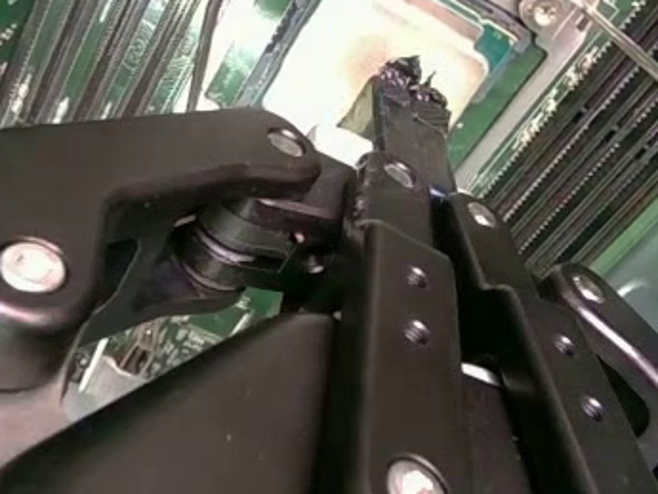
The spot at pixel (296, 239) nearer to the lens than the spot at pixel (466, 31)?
Yes
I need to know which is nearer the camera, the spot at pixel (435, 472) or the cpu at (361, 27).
The spot at pixel (435, 472)
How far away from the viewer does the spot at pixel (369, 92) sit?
6.4 inches
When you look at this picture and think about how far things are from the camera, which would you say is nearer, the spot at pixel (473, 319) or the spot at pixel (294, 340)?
The spot at pixel (294, 340)
